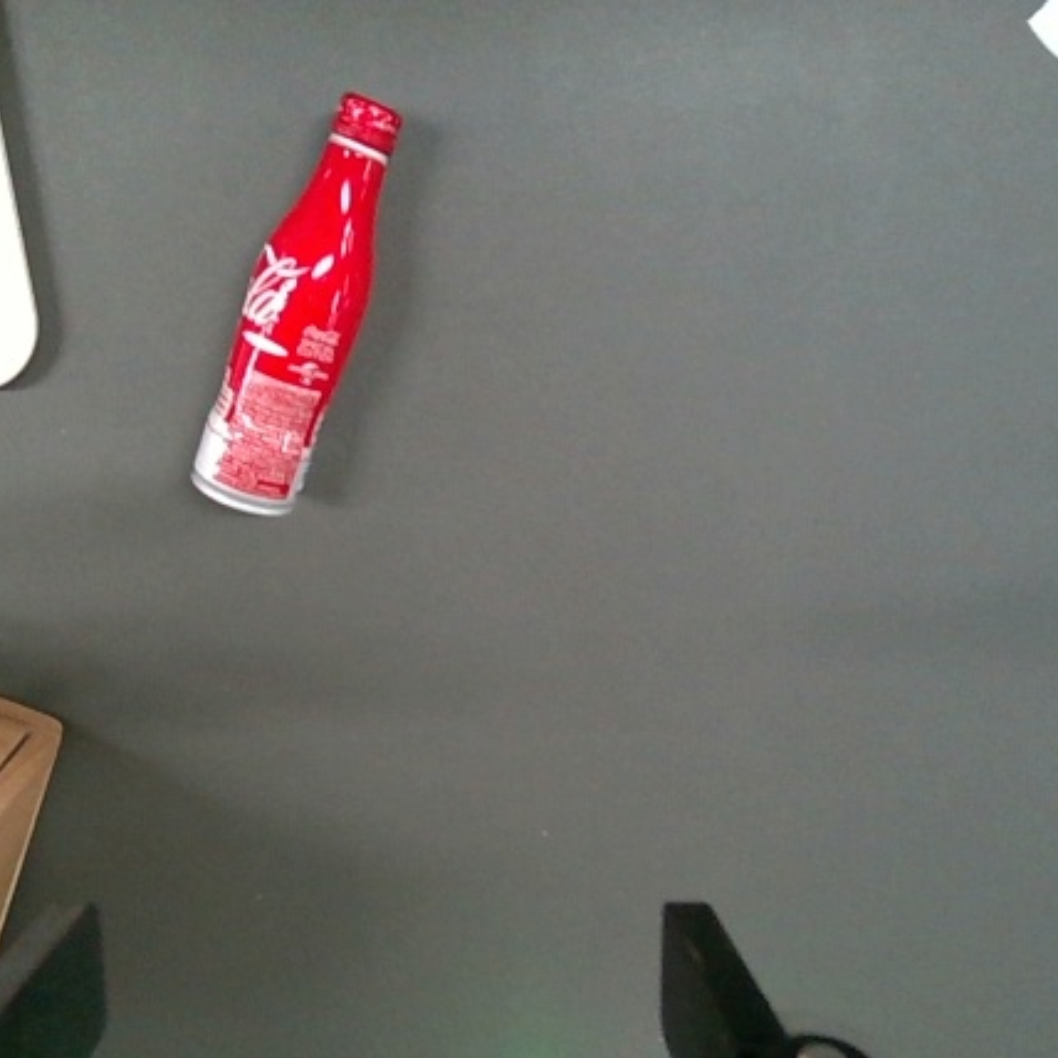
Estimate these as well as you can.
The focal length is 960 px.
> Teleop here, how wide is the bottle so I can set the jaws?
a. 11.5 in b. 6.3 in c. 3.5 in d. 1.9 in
d
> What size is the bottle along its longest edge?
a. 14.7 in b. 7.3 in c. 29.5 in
b
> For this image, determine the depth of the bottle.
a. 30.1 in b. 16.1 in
b
